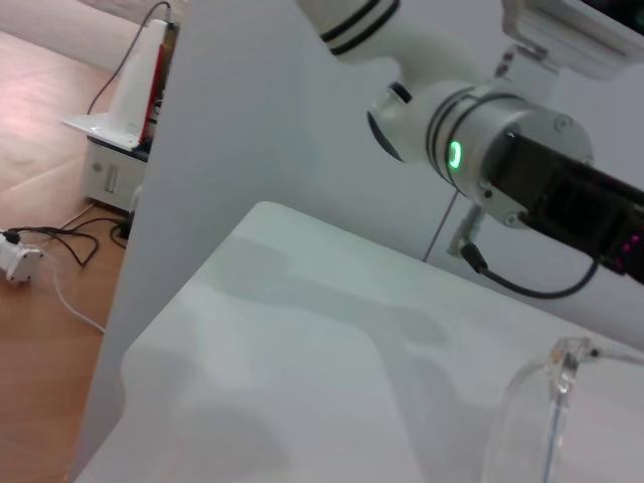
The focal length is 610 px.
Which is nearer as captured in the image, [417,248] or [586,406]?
[586,406]

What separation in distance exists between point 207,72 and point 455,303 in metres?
0.36

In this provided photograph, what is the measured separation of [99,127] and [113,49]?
89.9 centimetres

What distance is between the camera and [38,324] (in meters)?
1.12

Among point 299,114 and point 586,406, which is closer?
point 586,406

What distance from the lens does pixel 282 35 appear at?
24.79 inches

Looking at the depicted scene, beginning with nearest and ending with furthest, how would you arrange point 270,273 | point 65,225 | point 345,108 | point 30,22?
point 270,273 → point 345,108 → point 65,225 → point 30,22

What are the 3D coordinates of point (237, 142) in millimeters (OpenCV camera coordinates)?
(-101, -113, 680)

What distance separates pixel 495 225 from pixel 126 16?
2093 mm

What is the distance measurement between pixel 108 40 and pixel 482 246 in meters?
2.01

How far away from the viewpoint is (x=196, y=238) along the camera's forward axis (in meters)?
0.73

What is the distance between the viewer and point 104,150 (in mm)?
1485

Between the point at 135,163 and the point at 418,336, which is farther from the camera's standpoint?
the point at 135,163

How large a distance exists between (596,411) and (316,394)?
0.28 meters

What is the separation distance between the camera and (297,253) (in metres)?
0.59

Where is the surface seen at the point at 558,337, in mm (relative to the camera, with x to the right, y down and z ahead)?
(244, 100, 652)

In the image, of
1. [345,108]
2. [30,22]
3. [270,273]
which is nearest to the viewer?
[270,273]

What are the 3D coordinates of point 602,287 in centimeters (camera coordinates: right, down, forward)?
(30.5, 4.9, 68.6)

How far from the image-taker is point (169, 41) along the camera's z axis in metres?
1.46

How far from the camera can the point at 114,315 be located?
2.597ft

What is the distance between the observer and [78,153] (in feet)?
5.60

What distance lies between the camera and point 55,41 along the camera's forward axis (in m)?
2.24

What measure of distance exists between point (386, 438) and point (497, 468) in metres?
0.08
